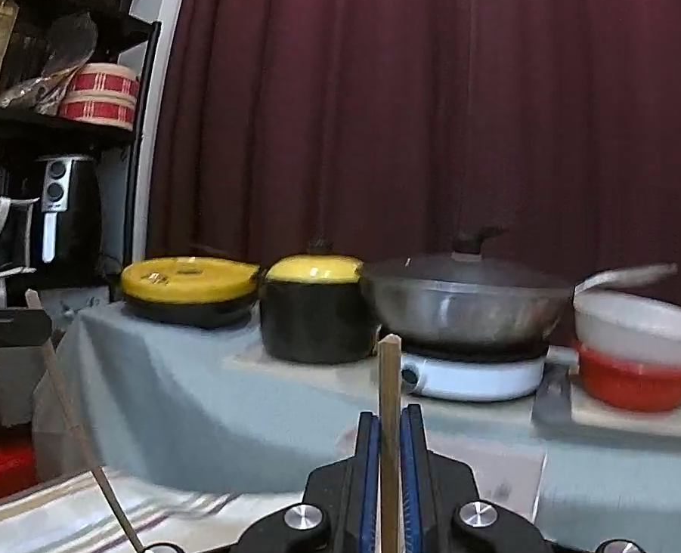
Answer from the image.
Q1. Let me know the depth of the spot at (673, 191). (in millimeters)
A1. 775 millimetres

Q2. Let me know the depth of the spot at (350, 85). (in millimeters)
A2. 1118 millimetres

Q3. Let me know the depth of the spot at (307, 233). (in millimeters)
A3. 1203 millimetres

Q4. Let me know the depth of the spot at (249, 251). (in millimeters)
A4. 1296 millimetres

